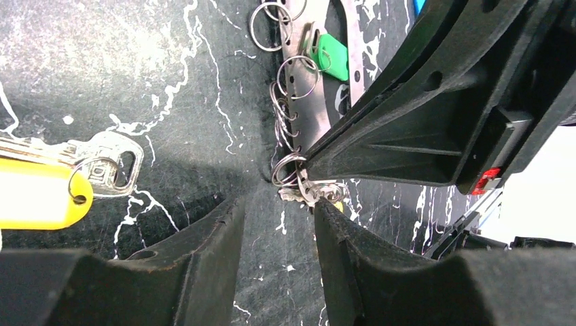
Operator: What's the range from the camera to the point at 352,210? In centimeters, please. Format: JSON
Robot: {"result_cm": 24.1}
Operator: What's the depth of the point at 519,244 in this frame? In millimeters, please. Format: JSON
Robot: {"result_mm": 414}
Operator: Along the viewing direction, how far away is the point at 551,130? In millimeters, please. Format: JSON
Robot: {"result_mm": 125}
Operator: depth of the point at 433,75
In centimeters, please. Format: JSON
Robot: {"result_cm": 12.5}
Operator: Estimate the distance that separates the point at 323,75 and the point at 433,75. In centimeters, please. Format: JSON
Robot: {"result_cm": 8.0}
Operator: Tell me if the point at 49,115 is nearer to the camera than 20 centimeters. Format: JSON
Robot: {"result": true}
